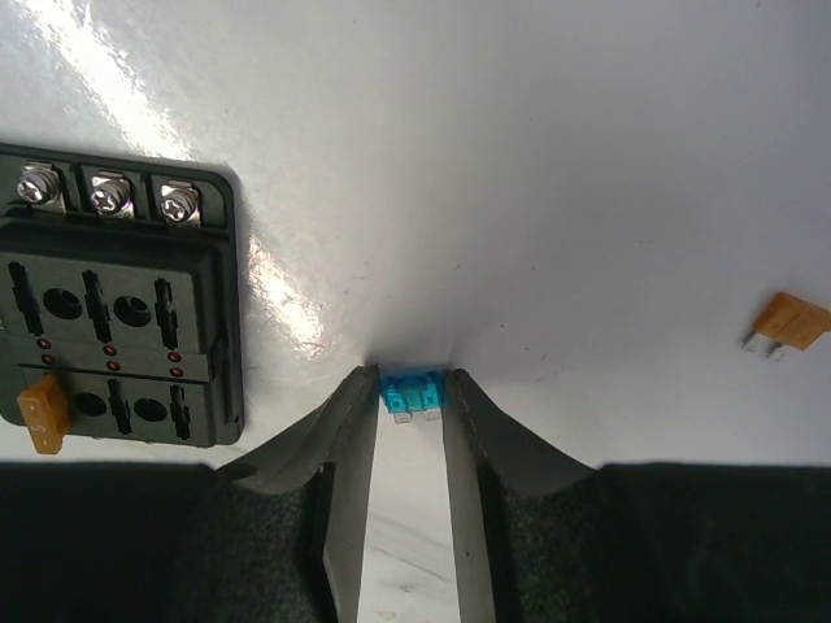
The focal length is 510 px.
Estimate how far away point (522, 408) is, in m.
0.158
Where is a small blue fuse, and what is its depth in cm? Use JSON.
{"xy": [413, 393], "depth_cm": 14.6}
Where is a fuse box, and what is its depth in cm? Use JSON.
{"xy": [117, 279], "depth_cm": 11.0}
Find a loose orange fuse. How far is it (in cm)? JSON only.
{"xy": [790, 325], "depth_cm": 13.9}
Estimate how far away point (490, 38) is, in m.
0.104
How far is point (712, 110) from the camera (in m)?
0.112
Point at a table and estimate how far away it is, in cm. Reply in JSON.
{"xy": [584, 156], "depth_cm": 11.7}
